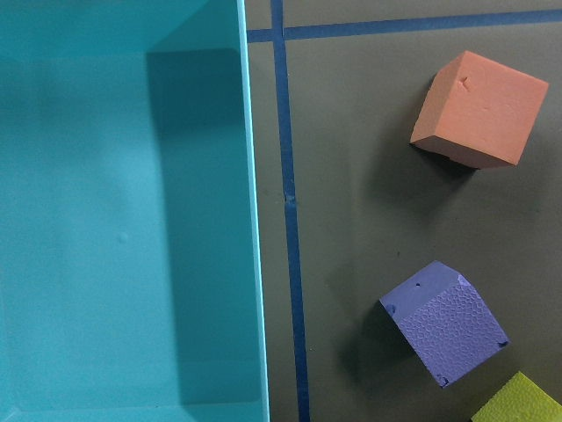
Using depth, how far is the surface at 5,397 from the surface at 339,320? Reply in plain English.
The estimated distance from the surface at 339,320 to the surface at 5,397 is 30.1 centimetres.

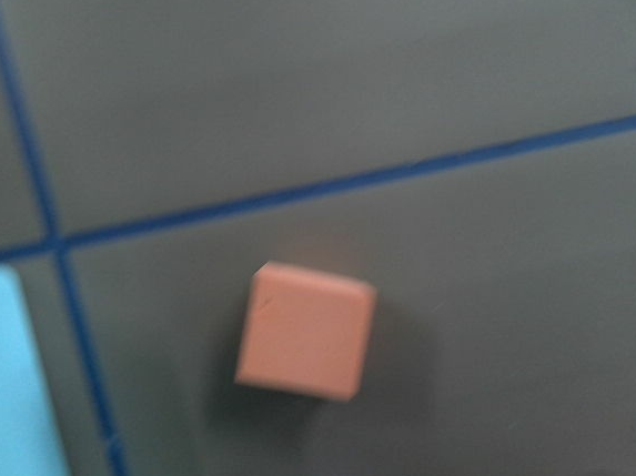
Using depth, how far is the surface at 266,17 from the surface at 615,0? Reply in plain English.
The estimated distance from the surface at 615,0 to the surface at 266,17 is 22.3 centimetres.

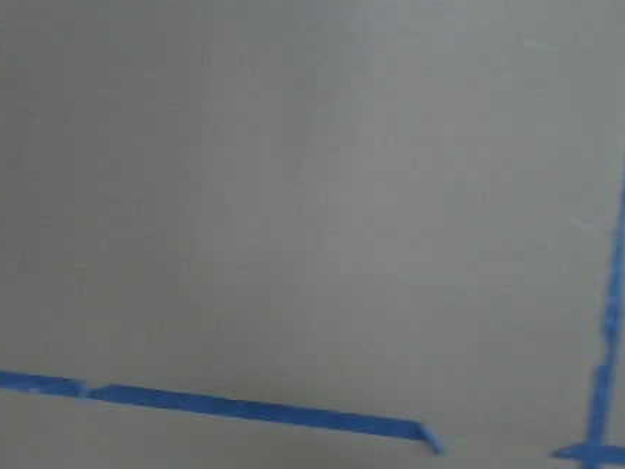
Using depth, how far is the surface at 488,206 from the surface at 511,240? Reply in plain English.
The estimated distance from the surface at 511,240 to the surface at 488,206 is 2.2 centimetres.

